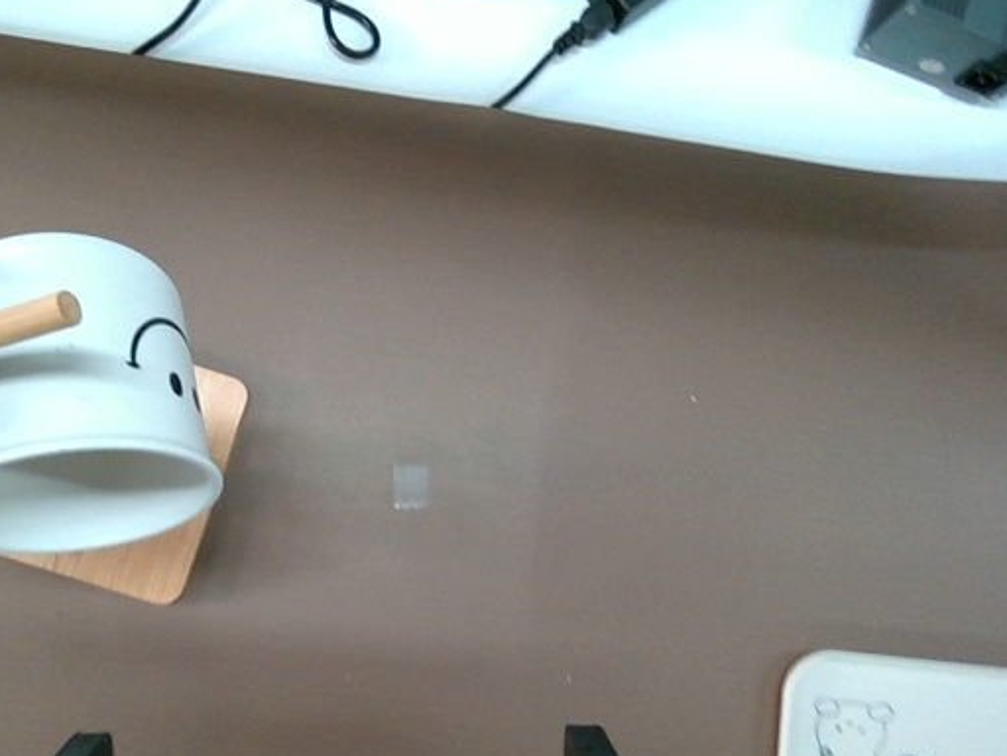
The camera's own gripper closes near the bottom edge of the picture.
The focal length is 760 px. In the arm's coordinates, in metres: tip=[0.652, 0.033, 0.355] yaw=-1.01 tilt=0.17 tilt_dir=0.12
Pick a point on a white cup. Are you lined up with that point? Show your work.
White cup: pixel (67, 434)
Spot straight below the gripper: (341, 582)
Gap right in the image ≈ -0.079 m
Gap up in the image ≈ 0.075 m
Image right, in the arm's axes = (cos(yaw), sin(yaw)) = (cos(-1.01), sin(-1.01)) = (0.532, -0.847)
Image up, in the arm's axes = (-sin(yaw), cos(yaw)) = (0.847, 0.532)
Move = gap right × image right + gap up × image up = -0.079 × (0.532, -0.847) + 0.075 × (0.847, 0.532) = (0.021, 0.107) m
Target = tip + move = (0.652, 0.033) + (0.021, 0.107) = (0.673, 0.140) m
Length of the move = √(0.021² + 0.107²) = 0.109 m
Lined up (within 0.02 m)? 0.109 ≥ 0.02, so no
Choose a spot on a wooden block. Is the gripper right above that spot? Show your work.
Wooden block: pixel (152, 567)
Spot straight below the gripper: (341, 582)
Gap right in the image ≈ -0.126 m
Gap up in the image ≈ 0.013 m
Image right, in the arm's axes = (cos(yaw), sin(yaw)) = (cos(-1.01), sin(-1.01)) = (0.532, -0.847)
Image up, in the arm's axes = (-sin(yaw), cos(yaw)) = (0.847, 0.532)
Move = gap right × image right + gap up × image up = -0.126 × (0.532, -0.847) + 0.013 × (0.847, 0.532) = (-0.056, 0.114) m
Target = tip + move = (0.652, 0.033) + (-0.056, 0.114) = (0.596, 0.147) m
Length of the move = √((-0.056)² + 0.114²) = 0.127 m
Lined up (within 0.02 m)? 0.127 ≥ 0.02, so no
